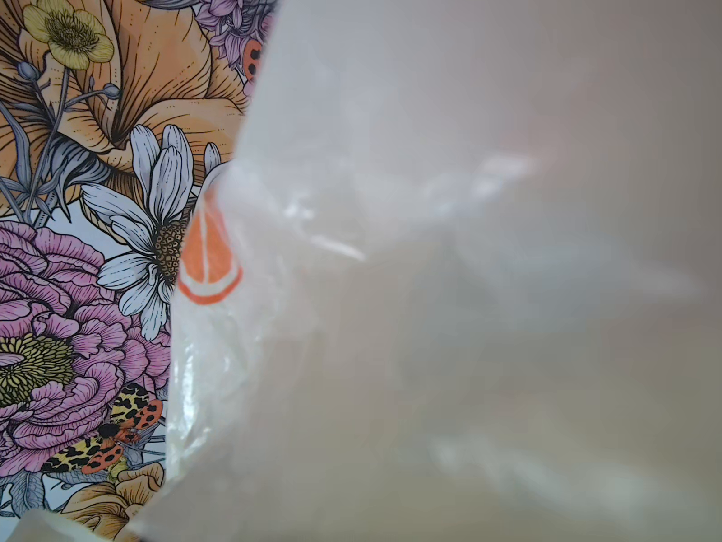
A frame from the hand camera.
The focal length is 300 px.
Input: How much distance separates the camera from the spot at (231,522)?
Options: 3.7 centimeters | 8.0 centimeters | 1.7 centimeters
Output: 8.0 centimeters
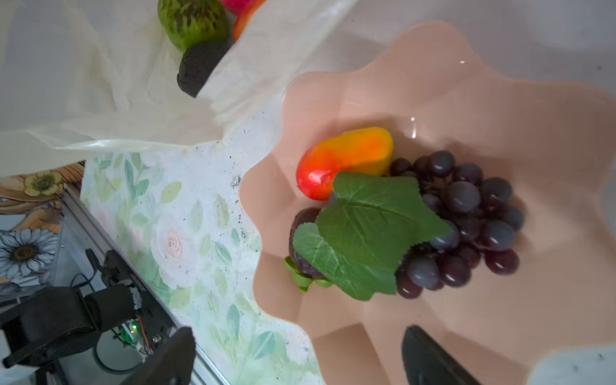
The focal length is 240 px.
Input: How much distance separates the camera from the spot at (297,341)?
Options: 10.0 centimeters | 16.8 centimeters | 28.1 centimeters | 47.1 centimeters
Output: 28.1 centimeters
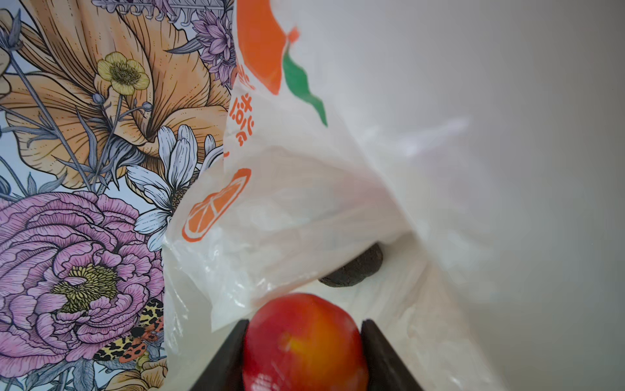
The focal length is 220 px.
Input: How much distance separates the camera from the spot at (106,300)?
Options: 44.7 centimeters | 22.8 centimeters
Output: 44.7 centimeters
